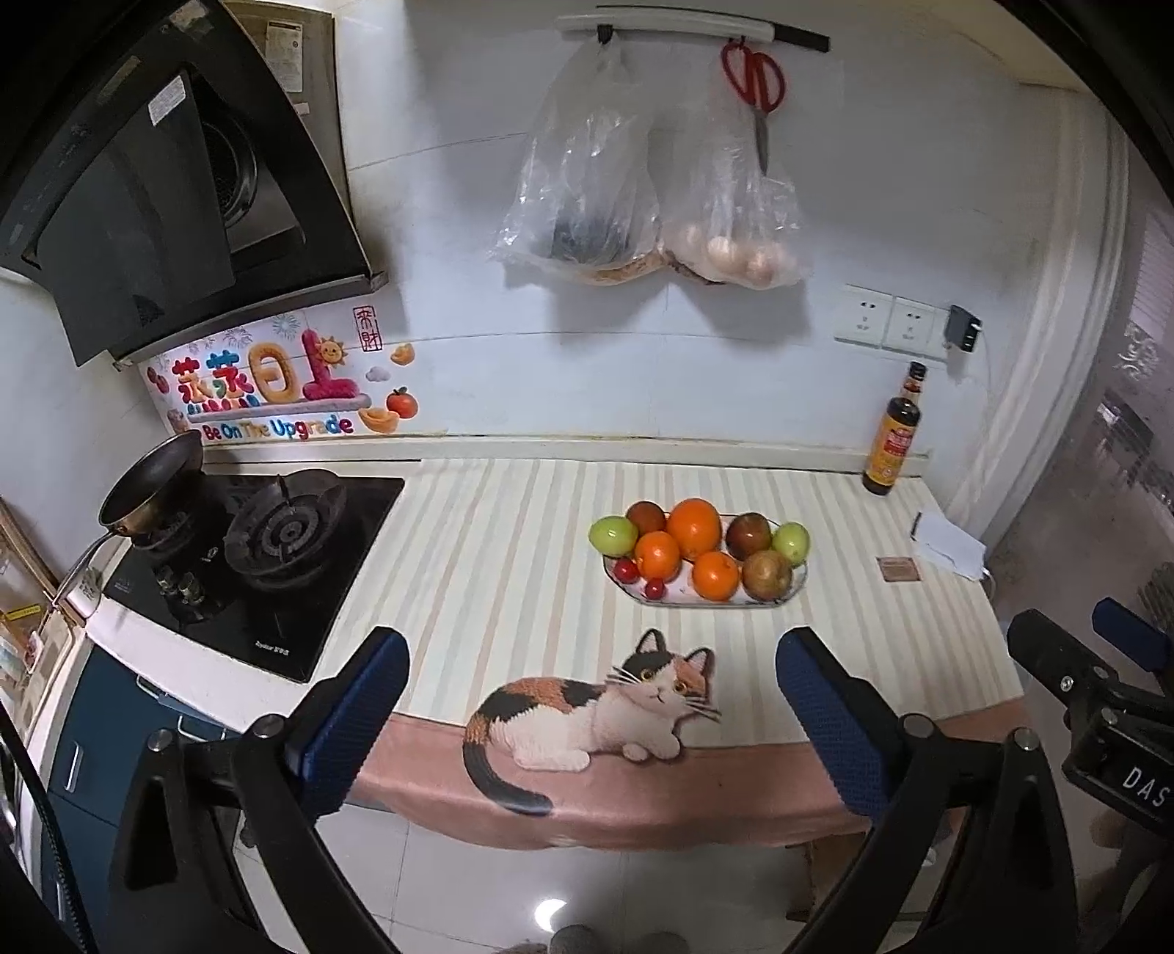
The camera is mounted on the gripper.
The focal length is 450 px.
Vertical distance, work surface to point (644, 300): 28.7 cm
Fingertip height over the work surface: 37.1 cm
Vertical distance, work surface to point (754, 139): 53.3 cm
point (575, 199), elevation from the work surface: 44.5 cm
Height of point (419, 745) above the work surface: 0.0 cm
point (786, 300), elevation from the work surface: 30.5 cm
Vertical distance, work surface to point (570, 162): 48.9 cm
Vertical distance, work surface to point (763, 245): 40.1 cm
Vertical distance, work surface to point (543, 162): 49.0 cm
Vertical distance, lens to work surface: 48.4 cm
